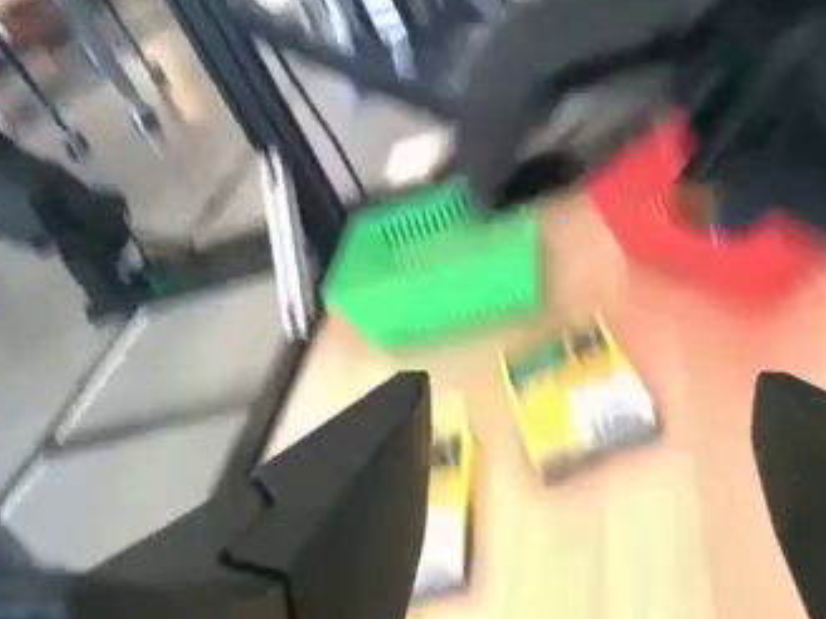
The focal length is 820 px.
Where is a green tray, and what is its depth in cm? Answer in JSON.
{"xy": [436, 270], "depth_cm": 54.3}
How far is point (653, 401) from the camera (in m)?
0.451
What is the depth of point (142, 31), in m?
5.025
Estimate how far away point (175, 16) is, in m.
0.623
